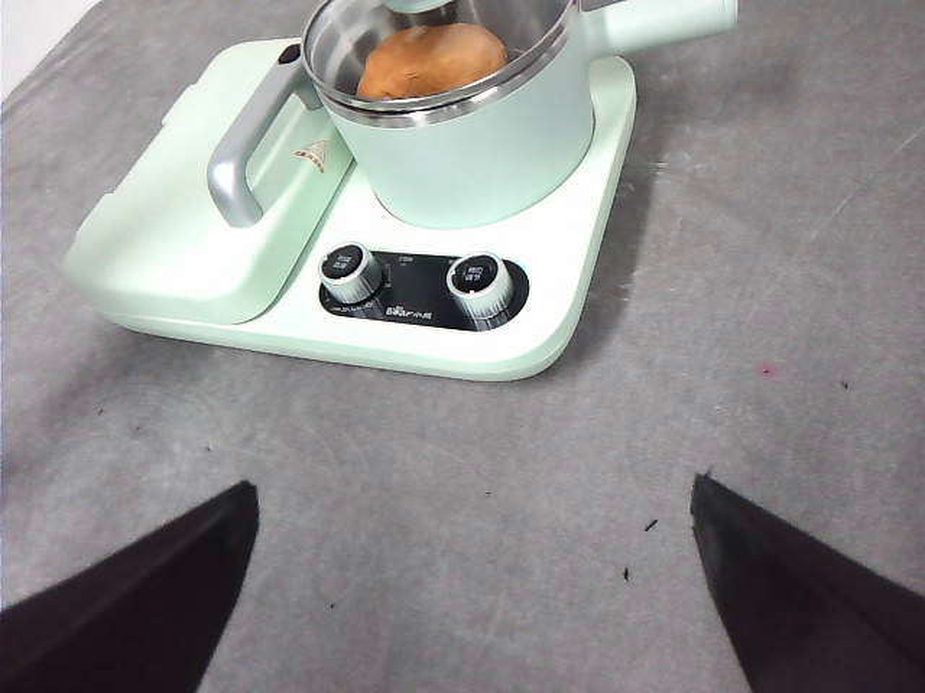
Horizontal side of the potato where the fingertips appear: right
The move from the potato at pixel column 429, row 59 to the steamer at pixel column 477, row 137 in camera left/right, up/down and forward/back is 2.6 cm right, 4.6 cm down and 1.3 cm back.
